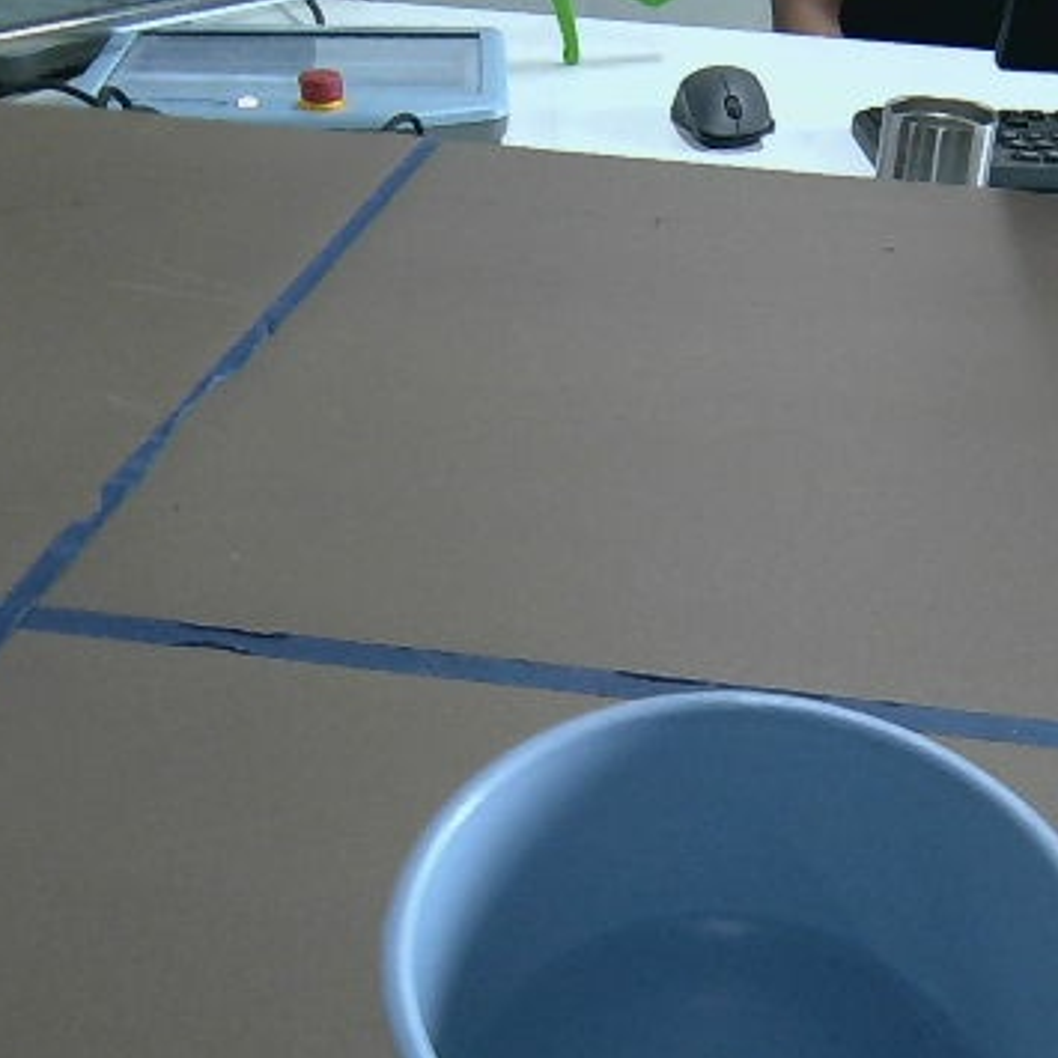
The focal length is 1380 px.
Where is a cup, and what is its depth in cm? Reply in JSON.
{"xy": [755, 987], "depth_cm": 19.6}
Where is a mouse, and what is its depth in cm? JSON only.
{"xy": [722, 108], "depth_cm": 100.2}
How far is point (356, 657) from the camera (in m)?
0.350
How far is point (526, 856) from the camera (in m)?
0.172
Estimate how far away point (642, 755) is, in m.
0.174
